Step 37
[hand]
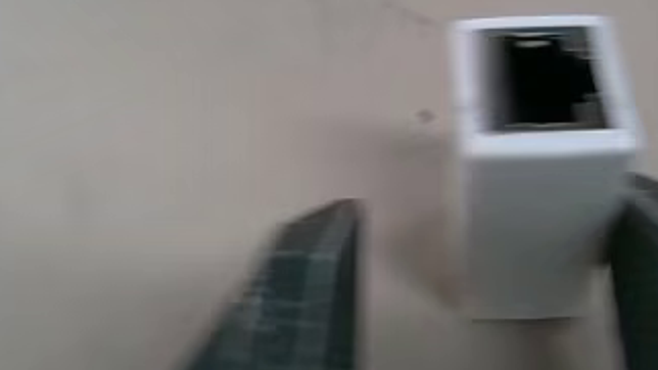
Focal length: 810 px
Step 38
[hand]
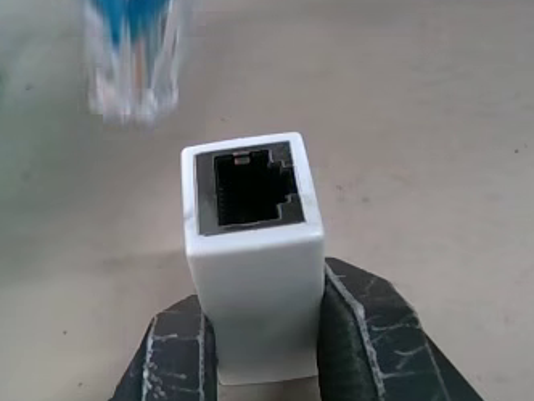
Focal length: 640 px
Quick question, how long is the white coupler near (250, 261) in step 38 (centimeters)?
~3.8 cm
